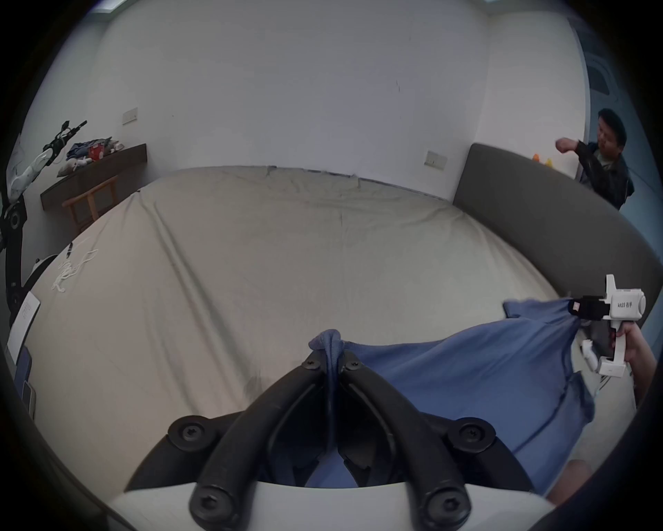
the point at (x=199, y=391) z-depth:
6.3 inches.
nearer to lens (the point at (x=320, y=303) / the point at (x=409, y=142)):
The point at (x=320, y=303).
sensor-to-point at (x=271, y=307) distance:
11.0 inches.
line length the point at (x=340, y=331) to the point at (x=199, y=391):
7.9 inches.
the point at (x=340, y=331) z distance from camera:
10.6 inches.
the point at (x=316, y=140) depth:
38.5 inches.
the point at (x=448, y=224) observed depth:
29.9 inches.
